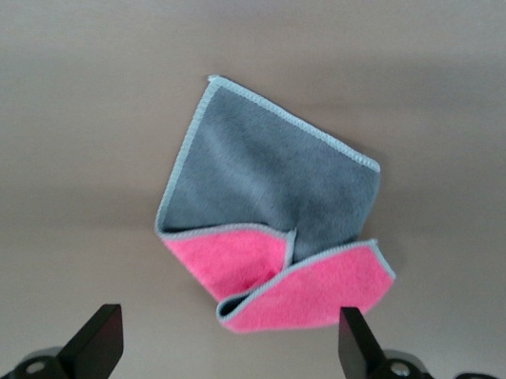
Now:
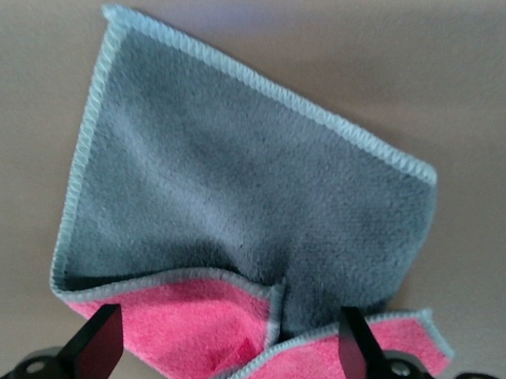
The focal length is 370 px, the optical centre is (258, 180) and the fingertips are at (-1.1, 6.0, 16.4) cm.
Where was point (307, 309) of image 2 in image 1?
[309, 245]
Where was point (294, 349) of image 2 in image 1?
[301, 269]
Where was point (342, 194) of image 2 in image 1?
[329, 177]
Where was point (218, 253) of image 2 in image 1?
[256, 213]
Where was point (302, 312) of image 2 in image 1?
[306, 247]
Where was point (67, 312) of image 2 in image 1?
[161, 245]
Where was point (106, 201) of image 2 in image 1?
[194, 180]
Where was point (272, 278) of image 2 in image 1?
[288, 227]
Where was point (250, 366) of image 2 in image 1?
[274, 279]
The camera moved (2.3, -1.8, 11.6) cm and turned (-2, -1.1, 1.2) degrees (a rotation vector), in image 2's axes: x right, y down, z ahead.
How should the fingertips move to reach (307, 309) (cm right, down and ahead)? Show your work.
Match in image 1: (309, 245)
Lens distortion: small
With the camera's turn undone = (309, 245) rotated by (2, 1.1, -1.2) degrees = (317, 231)
Disparity in y = 231 − 309 = -78 px
Pixels from centre = 231 − 180 = 51 px
Depth = (focal length × move down − pixels from centre × move ahead) / disparity = (370 × (-1.8) − 51 × 11.6) / (-78) = (-666 − 591.6) / (-78) = -1257.6 / (-78) = 16.1 cm
Right of the camera = (x − centre x) × depth / focal length = (307 − 258) × 16.1 / 370 = 2.1 cm
Down from the camera = (y − centre y) × depth / focal length = (309 − 180) × 16.1 / 370 = 5.6 cm
From the fingertips = (right, down, depth) − fingertips = (2.1, 5.6, 16.1) − (-1.1, 6.0, 16.4) = (3.2, -0.4, -0.3) cm
Is that point where the fingertips would close? maybe
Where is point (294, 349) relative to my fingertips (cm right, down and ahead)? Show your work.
Match in image 1: (301, 269)
Lens distortion: small
With the camera's turn undone = (301, 269) rotated by (2, 1.1, -1.2) degrees = (310, 255)
Disparity in y = 255 − 349 = -94 px
Pixels from centre = 255 − 180 = 75 px
Depth = (focal length × move down − pixels from centre × move ahead) / disparity = (370 × (-1.8) − 75 × 11.6) / (-94) = (-666 − 870) / (-94) = -1536 / (-94) = 16.3 cm
Right of the camera = (x − centre x) × depth / focal length = (294 − 258) × 16.3 / 370 = 1.6 cm
Down from the camera = (y − centre y) × depth / focal length = (349 − 180) × 16.3 / 370 = 7.4 cm
From the fingertips = (right, down, depth) − fingertips = (1.6, 7.4, 16.3) − (-1.1, 6.0, 16.4) = (2.7, 1.4, -0.1) cm
Is that point where the fingertips would close? maybe
